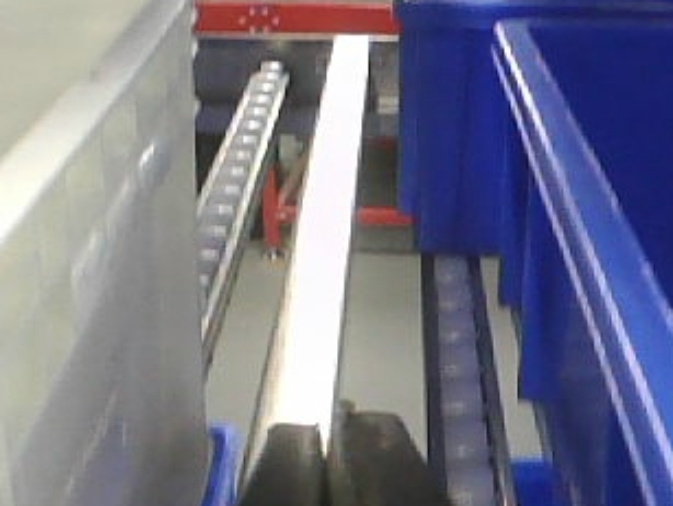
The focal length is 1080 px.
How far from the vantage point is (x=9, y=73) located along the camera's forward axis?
424mm

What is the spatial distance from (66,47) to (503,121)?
0.35 m

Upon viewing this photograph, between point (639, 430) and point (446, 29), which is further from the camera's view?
point (446, 29)

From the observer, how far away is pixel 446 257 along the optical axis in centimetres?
73.6

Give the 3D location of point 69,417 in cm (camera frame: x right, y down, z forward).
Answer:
(-6.7, 4.1, 27.4)

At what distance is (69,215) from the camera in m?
0.26

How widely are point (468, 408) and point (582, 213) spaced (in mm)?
254

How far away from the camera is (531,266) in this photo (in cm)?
50.7

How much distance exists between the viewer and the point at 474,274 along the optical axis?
2.338ft

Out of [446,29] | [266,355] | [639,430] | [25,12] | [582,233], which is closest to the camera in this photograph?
[639,430]

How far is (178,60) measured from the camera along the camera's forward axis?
0.38m

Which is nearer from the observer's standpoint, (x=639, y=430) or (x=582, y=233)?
(x=639, y=430)

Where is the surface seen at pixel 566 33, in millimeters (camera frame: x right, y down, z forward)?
(127, -121, 596)

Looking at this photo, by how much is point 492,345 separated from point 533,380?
123 mm

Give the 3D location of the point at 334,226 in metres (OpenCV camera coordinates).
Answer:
(-0.001, -0.017, 0.702)

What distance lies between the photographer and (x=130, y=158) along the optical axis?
12.48 inches

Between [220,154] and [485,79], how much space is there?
274mm

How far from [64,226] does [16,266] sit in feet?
0.12

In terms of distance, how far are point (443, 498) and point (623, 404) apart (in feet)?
0.55

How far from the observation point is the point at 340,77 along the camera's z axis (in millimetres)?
1026

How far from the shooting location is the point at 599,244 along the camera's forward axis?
1.088ft

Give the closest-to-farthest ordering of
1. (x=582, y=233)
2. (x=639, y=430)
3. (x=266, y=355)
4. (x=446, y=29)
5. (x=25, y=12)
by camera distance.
(x=639, y=430)
(x=582, y=233)
(x=25, y=12)
(x=266, y=355)
(x=446, y=29)

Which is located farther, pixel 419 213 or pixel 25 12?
pixel 419 213
